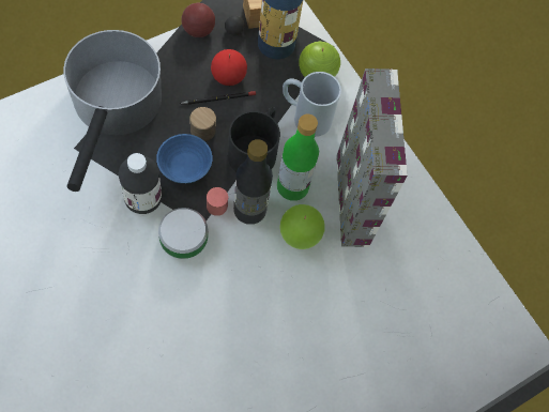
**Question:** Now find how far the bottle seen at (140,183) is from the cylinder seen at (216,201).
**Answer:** 0.14 m

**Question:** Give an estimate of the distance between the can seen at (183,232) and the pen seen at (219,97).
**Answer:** 0.30 m

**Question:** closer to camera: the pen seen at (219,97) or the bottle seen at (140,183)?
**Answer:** The bottle

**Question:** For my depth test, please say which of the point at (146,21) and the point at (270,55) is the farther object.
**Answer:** The point at (146,21)

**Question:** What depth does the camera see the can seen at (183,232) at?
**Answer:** 1.30 m

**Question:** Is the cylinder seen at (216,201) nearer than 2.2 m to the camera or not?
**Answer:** Yes

